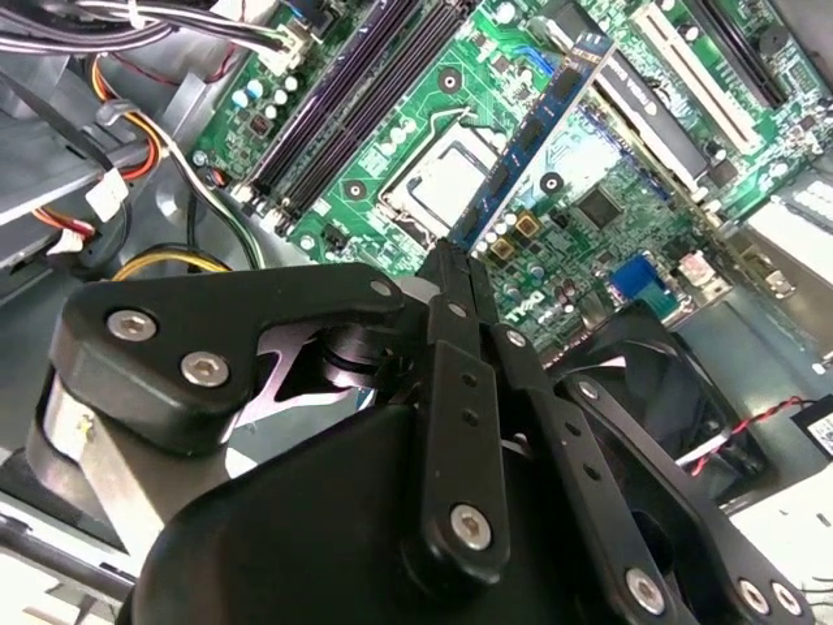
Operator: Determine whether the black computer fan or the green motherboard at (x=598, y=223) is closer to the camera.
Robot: The black computer fan
